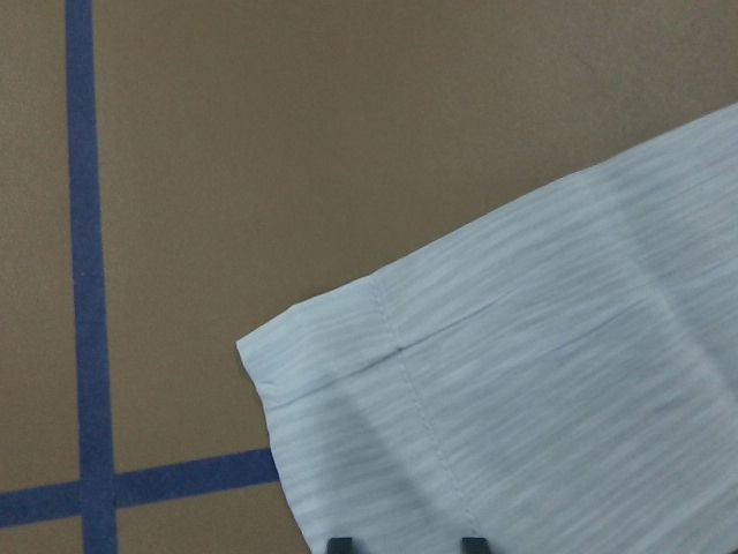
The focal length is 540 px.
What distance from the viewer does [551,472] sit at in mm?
162

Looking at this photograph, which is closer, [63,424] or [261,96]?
[63,424]

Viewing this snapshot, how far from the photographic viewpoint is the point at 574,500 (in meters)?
0.16

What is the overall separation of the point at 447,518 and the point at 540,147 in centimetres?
12.7

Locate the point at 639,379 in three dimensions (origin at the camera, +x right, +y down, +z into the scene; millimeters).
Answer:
(85, 31, 169)

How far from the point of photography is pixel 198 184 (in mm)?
184

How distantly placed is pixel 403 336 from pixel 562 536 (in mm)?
75

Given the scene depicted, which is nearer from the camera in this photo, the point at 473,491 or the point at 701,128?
the point at 473,491

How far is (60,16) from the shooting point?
20.0 cm

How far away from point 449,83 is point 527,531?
151 mm

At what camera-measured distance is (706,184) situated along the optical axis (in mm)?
185

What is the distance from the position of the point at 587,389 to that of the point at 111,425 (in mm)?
148

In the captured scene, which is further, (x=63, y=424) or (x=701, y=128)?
(x=701, y=128)

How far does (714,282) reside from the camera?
0.18m

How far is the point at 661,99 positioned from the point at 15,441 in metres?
0.24

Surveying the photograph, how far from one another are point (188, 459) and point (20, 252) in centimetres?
8.9

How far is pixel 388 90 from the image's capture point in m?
0.19

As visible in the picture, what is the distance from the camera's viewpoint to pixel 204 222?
0.592ft

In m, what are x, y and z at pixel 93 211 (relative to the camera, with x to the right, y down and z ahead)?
(-0.093, -0.023, 0.181)

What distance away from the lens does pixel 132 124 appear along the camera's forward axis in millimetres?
189

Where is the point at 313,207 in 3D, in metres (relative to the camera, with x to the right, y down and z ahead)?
(-0.019, -0.025, 0.182)
